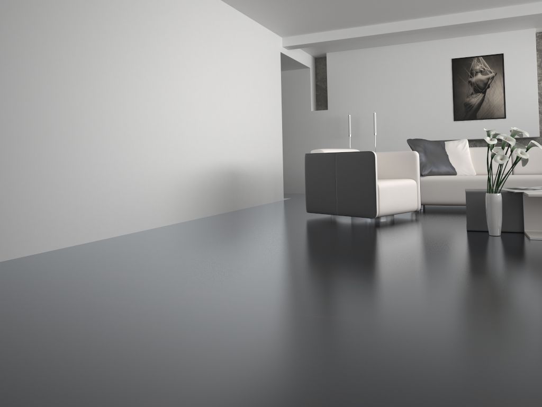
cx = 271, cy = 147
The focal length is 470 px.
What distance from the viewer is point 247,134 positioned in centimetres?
603

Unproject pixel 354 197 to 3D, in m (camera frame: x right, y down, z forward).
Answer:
(0.78, 0.47, 4.35)

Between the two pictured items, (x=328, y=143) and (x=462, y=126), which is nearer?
(x=462, y=126)

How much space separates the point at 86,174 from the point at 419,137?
18.5 ft

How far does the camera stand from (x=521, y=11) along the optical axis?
5.90 m

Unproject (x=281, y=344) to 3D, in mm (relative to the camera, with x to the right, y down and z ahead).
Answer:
(33, 623, 1473)

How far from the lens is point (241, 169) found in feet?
19.2

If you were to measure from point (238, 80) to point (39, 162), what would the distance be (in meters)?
3.08

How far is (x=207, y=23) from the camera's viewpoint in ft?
17.1

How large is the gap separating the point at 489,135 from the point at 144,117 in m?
2.85

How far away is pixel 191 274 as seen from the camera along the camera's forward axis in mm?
2440

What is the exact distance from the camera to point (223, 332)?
5.24 feet

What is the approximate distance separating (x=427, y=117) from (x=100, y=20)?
218 inches

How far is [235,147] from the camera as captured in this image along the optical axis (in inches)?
225

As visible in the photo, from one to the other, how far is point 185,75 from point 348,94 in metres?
4.03

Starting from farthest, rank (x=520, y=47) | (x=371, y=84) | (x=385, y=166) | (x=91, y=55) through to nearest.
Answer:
1. (x=371, y=84)
2. (x=520, y=47)
3. (x=385, y=166)
4. (x=91, y=55)

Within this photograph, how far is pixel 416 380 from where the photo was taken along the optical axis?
1.22 m

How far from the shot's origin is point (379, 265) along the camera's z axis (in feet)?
8.39

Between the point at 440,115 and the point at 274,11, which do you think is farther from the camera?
the point at 440,115

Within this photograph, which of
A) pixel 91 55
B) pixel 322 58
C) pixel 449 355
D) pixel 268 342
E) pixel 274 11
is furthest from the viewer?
pixel 322 58

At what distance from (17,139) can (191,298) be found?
70.0 inches

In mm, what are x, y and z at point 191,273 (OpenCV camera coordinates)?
(-416, 663, 2452)

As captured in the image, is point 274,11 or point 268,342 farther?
point 274,11
